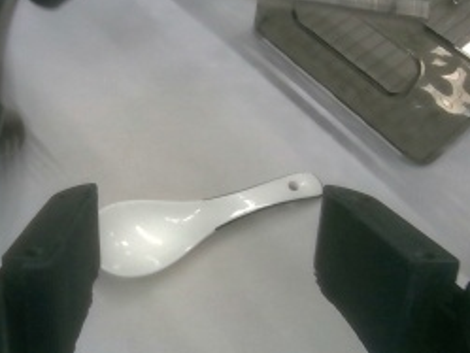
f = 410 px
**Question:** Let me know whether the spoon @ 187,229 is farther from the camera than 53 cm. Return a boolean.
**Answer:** False

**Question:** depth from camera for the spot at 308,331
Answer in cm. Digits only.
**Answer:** 21.0

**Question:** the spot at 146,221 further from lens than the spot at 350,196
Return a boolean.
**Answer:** True

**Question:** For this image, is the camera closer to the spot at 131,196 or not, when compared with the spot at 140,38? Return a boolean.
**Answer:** True

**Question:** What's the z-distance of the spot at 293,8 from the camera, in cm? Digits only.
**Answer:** 26.0

